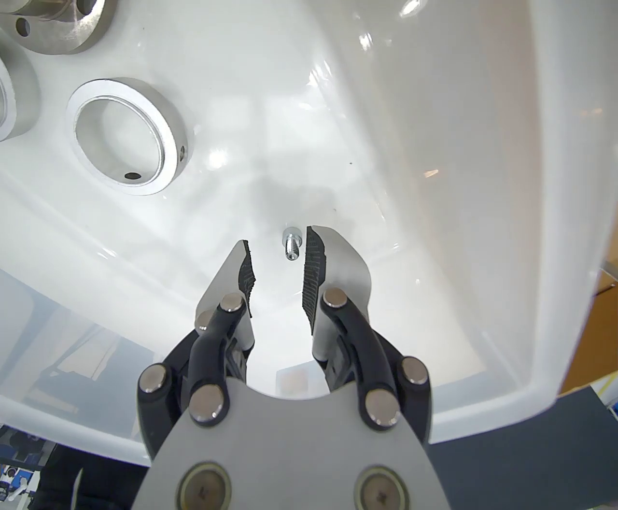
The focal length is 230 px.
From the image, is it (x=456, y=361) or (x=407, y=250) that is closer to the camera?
(x=407, y=250)

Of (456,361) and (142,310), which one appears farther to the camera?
(456,361)

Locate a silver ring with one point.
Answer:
(131, 135)

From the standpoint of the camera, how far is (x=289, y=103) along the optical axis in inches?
3.94

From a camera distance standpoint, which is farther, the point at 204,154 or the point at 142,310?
the point at 142,310

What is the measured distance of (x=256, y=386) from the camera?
0.297m

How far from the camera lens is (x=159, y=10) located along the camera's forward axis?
8.0 centimetres

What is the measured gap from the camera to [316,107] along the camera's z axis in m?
0.101

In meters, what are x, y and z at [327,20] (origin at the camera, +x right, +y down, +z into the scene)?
(0.012, -0.084, 0.080)

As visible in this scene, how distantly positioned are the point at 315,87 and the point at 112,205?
127 mm

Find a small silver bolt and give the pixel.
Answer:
(290, 248)

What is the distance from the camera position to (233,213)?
0.136 m

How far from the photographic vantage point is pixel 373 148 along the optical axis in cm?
11.1

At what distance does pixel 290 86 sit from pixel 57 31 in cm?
8.9

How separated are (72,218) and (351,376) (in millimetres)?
176

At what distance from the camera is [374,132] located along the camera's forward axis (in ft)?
0.347

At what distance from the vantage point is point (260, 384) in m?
0.292

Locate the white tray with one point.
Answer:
[555,241]

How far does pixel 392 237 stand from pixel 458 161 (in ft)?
0.182

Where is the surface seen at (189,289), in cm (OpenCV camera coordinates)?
(-8.1, 3.2, 17.8)
